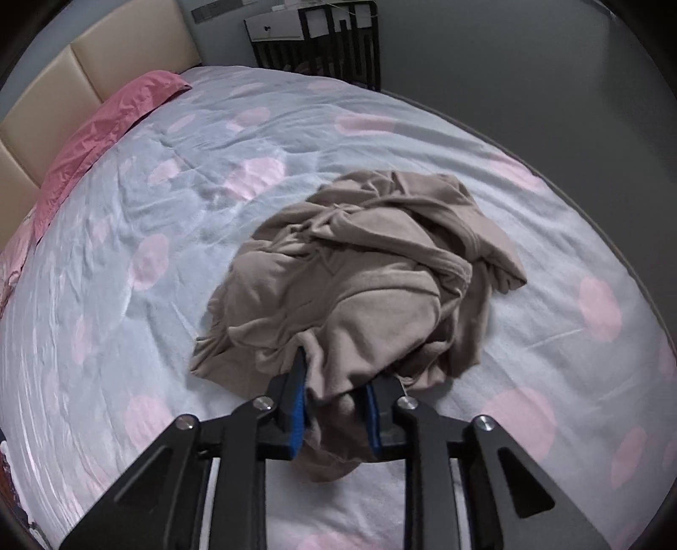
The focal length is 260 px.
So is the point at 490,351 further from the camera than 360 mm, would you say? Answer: nope
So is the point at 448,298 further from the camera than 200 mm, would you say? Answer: nope
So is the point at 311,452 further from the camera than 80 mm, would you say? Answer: yep
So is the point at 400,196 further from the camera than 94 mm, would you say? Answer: yep
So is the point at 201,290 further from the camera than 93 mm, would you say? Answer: yep
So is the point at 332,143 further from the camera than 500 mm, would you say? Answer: nope
